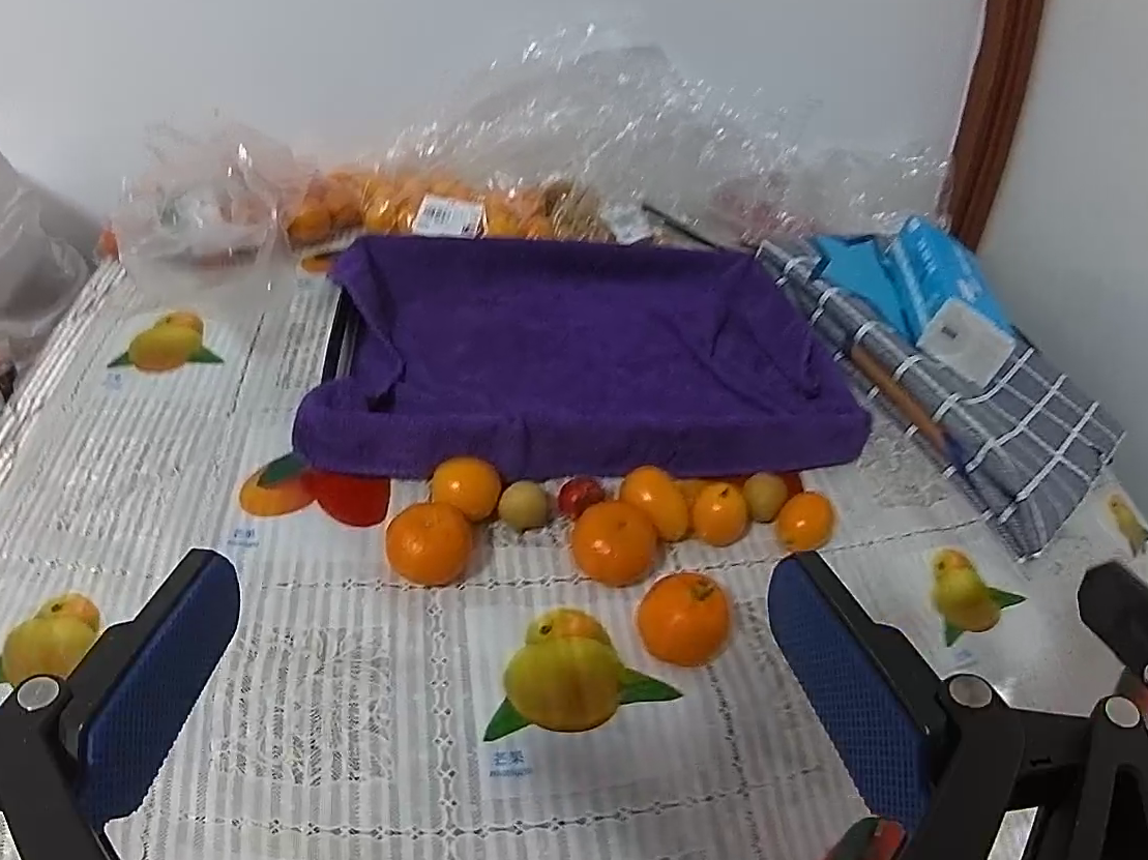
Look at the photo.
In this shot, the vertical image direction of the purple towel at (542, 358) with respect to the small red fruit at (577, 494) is up.
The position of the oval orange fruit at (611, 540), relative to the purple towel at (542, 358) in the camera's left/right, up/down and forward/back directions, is 0.02 metres to the right, 0.09 metres down and 0.14 metres back.
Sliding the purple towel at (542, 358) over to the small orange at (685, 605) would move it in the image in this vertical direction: down.
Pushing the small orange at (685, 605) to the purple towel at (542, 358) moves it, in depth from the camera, farther
